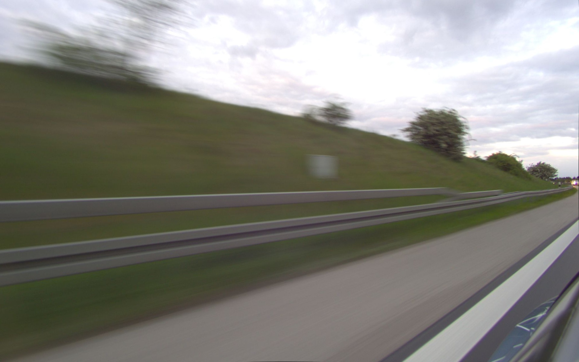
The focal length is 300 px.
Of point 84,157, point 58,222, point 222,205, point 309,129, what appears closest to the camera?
point 58,222

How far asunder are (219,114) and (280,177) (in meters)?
6.80

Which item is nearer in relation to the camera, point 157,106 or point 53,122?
point 53,122

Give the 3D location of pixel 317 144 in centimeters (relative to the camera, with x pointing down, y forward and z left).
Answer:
(-179, 1682, -179)

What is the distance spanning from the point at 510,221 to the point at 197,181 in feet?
34.6

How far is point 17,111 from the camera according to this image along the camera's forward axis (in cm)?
836

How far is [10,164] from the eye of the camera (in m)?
6.30

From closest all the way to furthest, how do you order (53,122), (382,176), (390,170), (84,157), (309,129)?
(84,157) < (53,122) < (382,176) < (390,170) < (309,129)

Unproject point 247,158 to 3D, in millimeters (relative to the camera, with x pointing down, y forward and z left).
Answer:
(-703, 11505, 1477)

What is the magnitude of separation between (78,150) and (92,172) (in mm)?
1182

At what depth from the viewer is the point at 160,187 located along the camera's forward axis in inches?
300

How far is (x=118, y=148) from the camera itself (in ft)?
27.7

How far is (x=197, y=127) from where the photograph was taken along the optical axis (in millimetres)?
12702

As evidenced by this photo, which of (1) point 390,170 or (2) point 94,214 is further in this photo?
(1) point 390,170

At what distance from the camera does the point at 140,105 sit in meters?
12.3

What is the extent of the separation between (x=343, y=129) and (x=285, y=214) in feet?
57.1

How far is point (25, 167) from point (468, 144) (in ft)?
123

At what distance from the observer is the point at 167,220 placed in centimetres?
637

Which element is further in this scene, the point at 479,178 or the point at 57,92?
the point at 479,178

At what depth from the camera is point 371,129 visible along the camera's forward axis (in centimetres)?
2566

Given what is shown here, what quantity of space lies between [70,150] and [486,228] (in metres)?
11.7

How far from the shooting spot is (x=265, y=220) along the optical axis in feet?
25.7

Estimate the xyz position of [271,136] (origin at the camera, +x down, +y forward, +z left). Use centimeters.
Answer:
(-195, 1491, 71)
